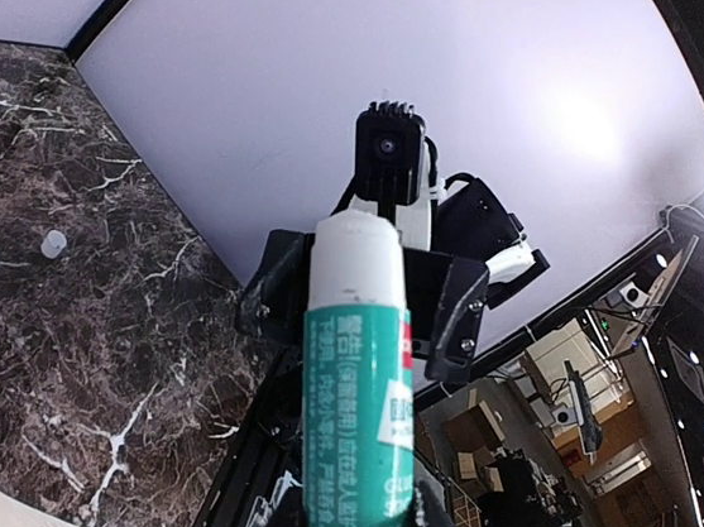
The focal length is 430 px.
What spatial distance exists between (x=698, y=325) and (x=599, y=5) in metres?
4.911

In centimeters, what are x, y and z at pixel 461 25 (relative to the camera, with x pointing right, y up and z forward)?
(18.6, 40.1, 64.2)

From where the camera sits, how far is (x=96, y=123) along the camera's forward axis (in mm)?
625

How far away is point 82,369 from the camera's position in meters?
0.367

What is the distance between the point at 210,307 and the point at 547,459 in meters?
4.838

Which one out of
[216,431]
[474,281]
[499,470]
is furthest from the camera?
[499,470]

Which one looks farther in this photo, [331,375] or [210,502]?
[210,502]

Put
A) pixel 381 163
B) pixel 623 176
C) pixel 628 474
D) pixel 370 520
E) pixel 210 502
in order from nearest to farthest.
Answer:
pixel 370 520
pixel 381 163
pixel 210 502
pixel 623 176
pixel 628 474

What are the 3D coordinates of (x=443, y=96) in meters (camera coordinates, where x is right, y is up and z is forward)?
(0.153, 0.281, 0.684)

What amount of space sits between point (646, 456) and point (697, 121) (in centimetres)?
538.8

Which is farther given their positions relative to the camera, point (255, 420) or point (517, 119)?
point (517, 119)

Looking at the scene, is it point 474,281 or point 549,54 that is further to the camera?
point 549,54

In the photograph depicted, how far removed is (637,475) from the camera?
4.117 meters

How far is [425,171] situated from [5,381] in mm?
373

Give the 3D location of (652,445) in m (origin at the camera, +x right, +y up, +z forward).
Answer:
(3.818, -2.277, 4.242)

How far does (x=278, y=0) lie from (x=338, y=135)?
27.3 cm

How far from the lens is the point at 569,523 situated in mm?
2970

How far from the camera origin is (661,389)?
4.684 meters

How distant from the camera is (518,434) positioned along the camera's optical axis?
419.6 cm

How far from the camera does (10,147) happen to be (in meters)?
0.420

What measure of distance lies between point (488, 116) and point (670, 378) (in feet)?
19.586

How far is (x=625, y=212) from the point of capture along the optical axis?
70.3 centimetres

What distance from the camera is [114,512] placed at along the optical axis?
298mm
